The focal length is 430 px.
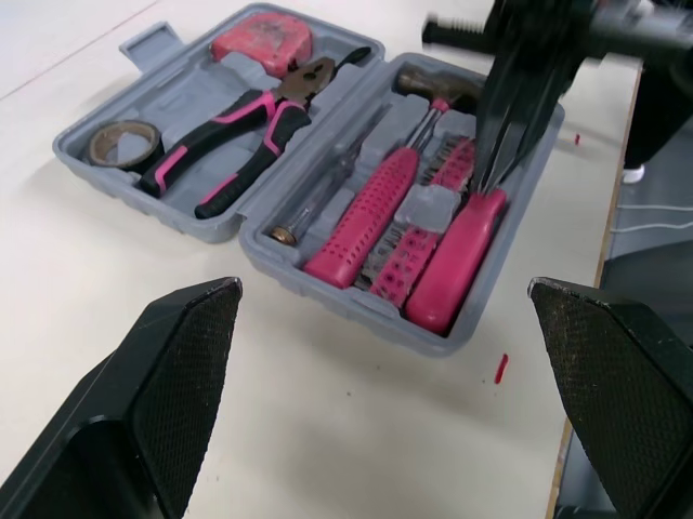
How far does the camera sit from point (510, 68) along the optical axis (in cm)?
18.1

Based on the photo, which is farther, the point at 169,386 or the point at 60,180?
the point at 60,180

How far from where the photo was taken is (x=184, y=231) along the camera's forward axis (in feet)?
0.730

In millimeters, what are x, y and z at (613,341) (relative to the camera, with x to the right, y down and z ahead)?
(45, 14, 72)

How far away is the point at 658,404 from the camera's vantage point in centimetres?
6.1

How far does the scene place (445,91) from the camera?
28.1 cm

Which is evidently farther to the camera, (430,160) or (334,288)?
(430,160)

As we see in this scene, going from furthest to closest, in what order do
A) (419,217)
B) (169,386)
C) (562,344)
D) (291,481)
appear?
(419,217) → (291,481) → (562,344) → (169,386)

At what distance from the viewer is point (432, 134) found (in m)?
0.268

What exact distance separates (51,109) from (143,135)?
82 millimetres

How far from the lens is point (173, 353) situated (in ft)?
0.218

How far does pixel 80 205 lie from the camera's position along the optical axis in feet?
0.771

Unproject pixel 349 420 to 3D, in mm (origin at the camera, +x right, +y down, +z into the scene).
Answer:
(1, 69, 181)

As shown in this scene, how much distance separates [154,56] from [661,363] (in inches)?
12.42

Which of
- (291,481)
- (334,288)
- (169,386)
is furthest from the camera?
(334,288)

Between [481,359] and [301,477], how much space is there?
96mm

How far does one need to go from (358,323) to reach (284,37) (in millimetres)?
219

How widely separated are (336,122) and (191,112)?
0.094m

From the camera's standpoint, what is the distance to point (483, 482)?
0.561 feet

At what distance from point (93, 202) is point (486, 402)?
0.752 feet

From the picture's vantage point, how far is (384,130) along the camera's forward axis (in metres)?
0.262

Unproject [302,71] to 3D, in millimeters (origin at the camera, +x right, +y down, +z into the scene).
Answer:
(-30, -127, 290)

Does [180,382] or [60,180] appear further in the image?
[60,180]
